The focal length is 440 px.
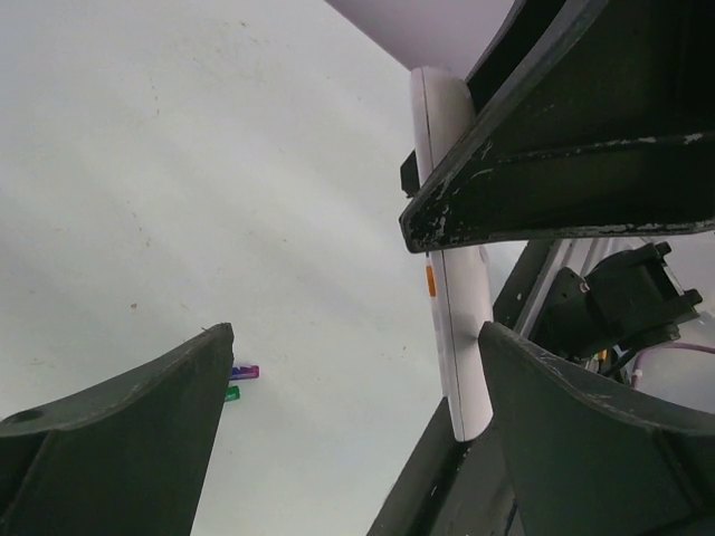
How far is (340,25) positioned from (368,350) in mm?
508

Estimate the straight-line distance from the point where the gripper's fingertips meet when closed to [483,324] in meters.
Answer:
0.044

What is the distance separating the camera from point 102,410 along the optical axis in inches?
3.03

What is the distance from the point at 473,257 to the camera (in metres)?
0.145

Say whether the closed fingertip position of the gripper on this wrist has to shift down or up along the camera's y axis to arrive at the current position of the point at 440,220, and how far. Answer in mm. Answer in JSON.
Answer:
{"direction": "up", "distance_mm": 33}

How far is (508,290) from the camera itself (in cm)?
51.1

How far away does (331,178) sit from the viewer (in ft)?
1.581

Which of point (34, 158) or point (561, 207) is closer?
point (561, 207)

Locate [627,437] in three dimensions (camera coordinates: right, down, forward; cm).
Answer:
(4.2, 2.6, 6.8)

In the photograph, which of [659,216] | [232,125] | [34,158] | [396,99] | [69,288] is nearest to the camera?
[659,216]

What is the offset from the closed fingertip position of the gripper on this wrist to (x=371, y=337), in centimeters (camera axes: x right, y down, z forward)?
(1.1, 4.3, 25.3)

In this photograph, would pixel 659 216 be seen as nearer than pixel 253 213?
Yes

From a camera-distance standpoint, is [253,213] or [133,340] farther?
[253,213]

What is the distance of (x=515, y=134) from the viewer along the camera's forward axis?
11.3cm

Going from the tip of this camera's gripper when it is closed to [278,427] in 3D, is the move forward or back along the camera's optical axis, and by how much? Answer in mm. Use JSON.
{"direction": "forward", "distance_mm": 182}

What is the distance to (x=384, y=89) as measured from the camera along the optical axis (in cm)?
61.0

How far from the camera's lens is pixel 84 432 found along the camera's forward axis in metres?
0.067

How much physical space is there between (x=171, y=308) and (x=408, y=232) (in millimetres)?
269

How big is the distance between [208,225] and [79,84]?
190 mm

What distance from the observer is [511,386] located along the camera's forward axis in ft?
0.381

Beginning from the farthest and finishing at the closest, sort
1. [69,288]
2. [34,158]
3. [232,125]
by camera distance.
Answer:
[232,125] → [34,158] → [69,288]

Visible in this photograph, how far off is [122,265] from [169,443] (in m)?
0.289

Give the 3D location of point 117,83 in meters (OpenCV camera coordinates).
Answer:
(-0.243, -0.188, 0.430)

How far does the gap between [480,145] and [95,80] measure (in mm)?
447

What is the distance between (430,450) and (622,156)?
318mm

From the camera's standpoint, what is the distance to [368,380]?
0.381 metres

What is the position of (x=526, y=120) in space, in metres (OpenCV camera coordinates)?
(0.042, -0.039, 0.111)
